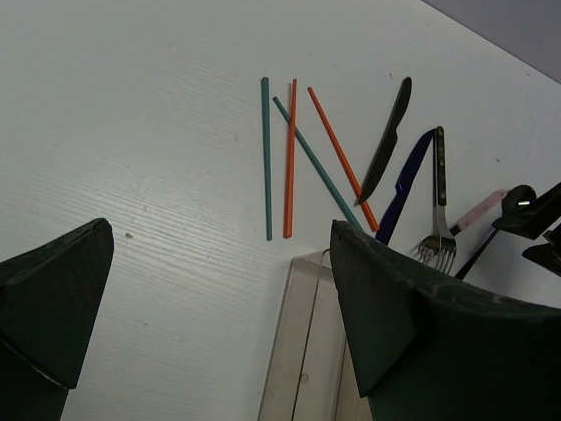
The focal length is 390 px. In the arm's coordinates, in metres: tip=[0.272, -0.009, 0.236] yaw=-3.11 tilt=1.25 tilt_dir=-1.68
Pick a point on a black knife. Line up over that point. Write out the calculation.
Black knife: at (388, 141)
Where the gripper would land: (133, 282)
Gap right in the picture ~ 0.297 m
Gap up in the picture ~ 0.182 m
Picture right, in the arm's axes = (cos(yaw), sin(yaw)) = (cos(-3.11), sin(-3.11)) = (-1.000, -0.032)
Picture up, in the arm's axes = (-sin(yaw), cos(yaw)) = (0.032, -1.000)
Move = gap right * picture right + gap up * picture up = 0.297 * (-1.000, -0.032) + 0.182 * (0.032, -1.000) = (-0.291, -0.192) m
Goal = tip + move = (0.272, -0.009) + (-0.291, -0.192) = (-0.019, -0.201) m
Length of the move = sqrt((-0.291)**2 + (-0.192)**2) = 0.349 m
Lined up already (within 0.02 m)? 0.349 >= 0.02, so no
